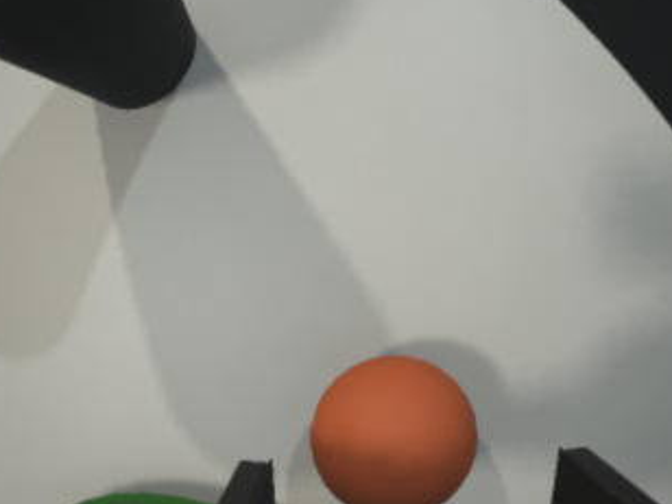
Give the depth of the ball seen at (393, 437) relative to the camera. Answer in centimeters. It's roughly 12.2 cm from the lens.
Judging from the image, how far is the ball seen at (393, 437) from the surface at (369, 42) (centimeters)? About 15.2 cm apart.
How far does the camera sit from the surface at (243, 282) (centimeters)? About 18.0 cm from the camera.
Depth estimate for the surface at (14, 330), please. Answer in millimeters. About 183 mm.
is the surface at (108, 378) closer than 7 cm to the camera no
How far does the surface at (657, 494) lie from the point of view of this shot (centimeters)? The depth is 16.9 cm.
